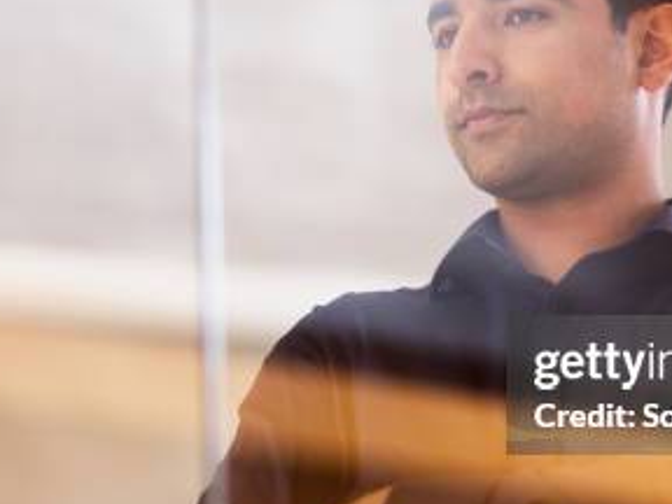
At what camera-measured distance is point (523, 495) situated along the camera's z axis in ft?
7.09

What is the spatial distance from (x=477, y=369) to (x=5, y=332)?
713mm

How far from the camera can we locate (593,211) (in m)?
2.27

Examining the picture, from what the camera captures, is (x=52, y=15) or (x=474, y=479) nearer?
(x=474, y=479)

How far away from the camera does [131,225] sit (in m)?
2.61

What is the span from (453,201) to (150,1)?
0.68 meters

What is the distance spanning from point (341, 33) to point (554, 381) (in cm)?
57

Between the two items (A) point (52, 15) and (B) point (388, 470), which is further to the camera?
(A) point (52, 15)

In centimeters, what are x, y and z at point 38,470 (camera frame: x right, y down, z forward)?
(-42, 30, 256)

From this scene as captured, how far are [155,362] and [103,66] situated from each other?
481 mm

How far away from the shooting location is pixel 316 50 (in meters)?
2.46

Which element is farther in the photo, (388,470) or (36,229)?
(36,229)

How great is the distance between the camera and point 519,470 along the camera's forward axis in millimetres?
2181

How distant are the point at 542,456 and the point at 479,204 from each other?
33cm

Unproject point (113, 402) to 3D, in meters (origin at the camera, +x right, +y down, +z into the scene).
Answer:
(-0.30, 0.21, 2.50)

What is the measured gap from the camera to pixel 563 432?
2.20m

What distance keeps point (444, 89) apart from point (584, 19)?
201 mm

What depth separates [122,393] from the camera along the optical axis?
250 cm

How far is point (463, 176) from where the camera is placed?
2318mm

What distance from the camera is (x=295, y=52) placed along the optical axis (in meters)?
2.49

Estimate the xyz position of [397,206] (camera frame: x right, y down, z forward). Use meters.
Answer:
(0.08, -0.06, 2.35)
